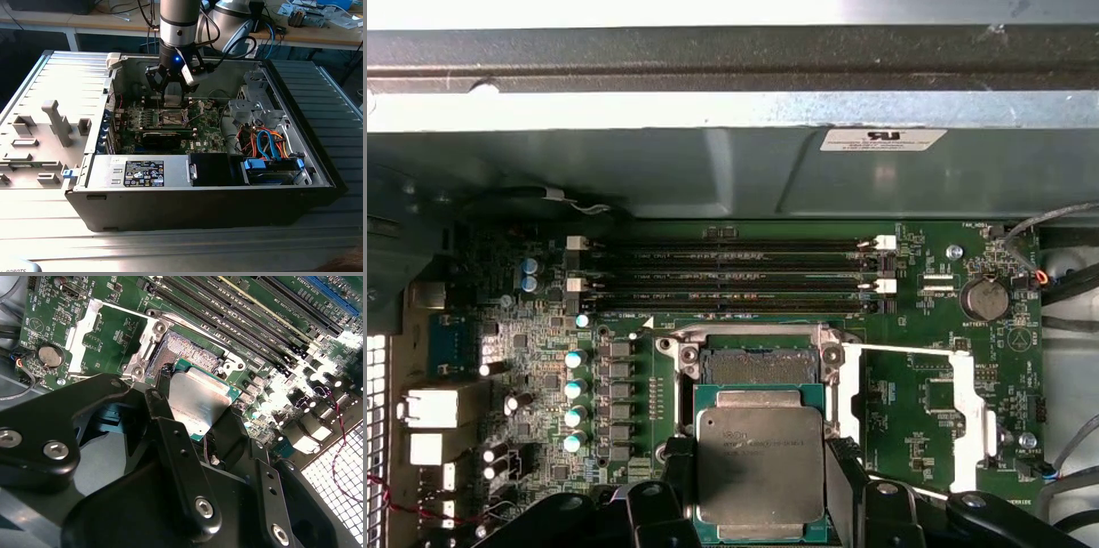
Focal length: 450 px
depth gap the circuit board located at (910, 423) vs the cpu cover located at (970, 411): 4.8 cm.
real distance the circuit board located at (910, 423) to the spot at pixel (539, 398): 18.8 cm.
distance camera to the spot at pixel (949, 147): 12.5 cm.
